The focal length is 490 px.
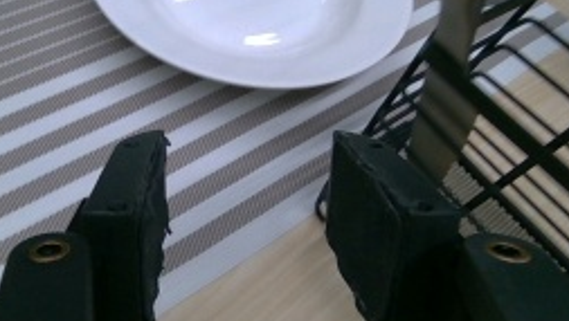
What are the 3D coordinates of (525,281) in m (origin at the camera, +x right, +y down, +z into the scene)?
(0.031, 0.016, 0.069)

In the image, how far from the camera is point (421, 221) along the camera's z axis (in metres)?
0.076

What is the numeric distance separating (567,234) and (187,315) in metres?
0.218

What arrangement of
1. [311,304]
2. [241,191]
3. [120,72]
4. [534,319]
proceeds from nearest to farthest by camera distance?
1. [534,319]
2. [311,304]
3. [241,191]
4. [120,72]

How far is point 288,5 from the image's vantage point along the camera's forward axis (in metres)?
0.337

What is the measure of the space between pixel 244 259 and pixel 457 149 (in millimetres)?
117

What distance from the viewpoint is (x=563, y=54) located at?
389 mm

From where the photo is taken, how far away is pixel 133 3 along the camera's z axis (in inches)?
10.89

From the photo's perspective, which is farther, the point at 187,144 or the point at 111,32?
the point at 111,32

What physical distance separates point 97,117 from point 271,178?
103mm

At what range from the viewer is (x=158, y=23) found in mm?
278

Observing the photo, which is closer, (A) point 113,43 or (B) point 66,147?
(B) point 66,147

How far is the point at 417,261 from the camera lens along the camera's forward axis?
0.257ft

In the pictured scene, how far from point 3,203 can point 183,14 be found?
0.161 meters

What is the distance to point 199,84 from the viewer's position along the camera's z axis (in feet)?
0.961

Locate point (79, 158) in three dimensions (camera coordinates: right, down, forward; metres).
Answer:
(-0.109, -0.001, 0.248)

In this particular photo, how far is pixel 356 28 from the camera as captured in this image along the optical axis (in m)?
0.310

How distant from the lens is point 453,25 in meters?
0.143

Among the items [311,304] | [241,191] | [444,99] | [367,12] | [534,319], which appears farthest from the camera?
[367,12]

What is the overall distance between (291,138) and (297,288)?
0.089 meters

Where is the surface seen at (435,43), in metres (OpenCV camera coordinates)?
(0.044, -0.035, 0.151)

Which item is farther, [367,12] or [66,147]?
[367,12]

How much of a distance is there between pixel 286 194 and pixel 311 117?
0.184 ft
